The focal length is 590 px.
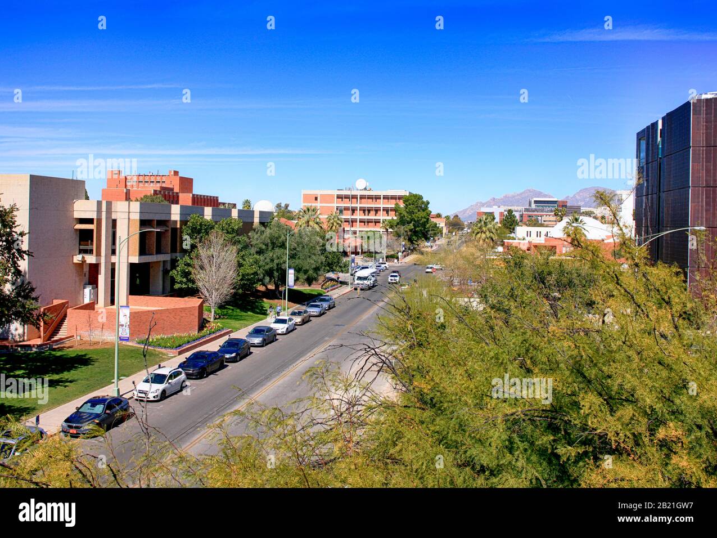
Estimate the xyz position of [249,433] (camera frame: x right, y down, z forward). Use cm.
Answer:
(-300, 451, 1614)

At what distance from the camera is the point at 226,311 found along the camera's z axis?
44425 millimetres

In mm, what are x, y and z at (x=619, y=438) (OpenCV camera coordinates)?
(3412, 2213, 7687)

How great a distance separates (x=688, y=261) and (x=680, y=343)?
3371 centimetres

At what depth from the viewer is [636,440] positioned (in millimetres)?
7895

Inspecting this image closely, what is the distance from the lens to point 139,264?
46487mm

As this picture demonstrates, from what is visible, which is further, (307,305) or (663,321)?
(307,305)

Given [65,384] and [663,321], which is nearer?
[663,321]

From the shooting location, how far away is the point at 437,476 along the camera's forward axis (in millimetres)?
8841

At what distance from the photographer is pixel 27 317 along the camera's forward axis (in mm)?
25360

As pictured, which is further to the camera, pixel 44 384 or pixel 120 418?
pixel 44 384

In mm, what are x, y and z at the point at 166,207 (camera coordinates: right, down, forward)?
(-13999, -4440, 42721)

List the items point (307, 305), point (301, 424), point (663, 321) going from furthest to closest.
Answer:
point (307, 305), point (301, 424), point (663, 321)

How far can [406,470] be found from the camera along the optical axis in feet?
29.7

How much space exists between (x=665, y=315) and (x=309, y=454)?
5.71 metres

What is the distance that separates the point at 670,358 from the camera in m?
8.11

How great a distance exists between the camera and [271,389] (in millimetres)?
24438

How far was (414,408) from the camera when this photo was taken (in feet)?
34.5

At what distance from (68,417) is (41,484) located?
46.3ft

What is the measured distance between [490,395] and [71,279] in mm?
33534

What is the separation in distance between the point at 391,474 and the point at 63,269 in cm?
3242

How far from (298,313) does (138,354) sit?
1500 cm

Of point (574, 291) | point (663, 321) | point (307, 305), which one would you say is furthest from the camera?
point (307, 305)
